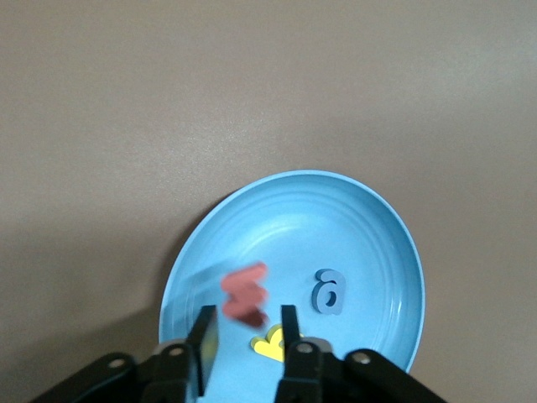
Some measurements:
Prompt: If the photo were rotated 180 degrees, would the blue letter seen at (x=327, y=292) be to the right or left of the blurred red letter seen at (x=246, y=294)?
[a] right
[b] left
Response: [b] left

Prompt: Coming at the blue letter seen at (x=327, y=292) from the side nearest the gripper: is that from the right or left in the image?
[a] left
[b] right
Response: [a] left

